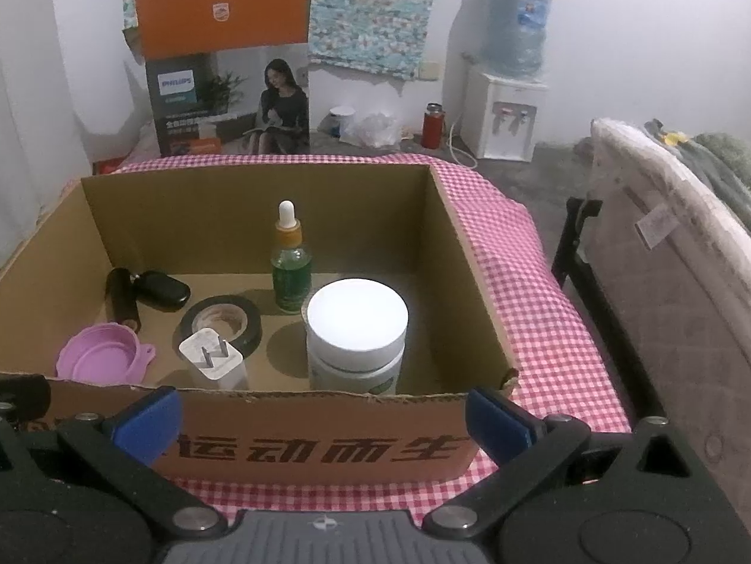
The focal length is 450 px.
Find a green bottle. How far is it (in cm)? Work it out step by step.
Pixel: (291, 261)
Edges: (272, 257), (311, 257)
Span in the image = 311 - 272 = 39 px
True span: about 2.9 cm
Depth = focal length * true span / span in the image = 450 * 2.9 / 39 = 33.5 cm
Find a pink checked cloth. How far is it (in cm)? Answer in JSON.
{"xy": [564, 376], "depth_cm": 30.3}
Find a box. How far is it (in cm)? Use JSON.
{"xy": [376, 220], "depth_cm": 35.9}
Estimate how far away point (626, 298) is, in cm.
58.8
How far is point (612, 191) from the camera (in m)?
0.60
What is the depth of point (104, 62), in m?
1.28
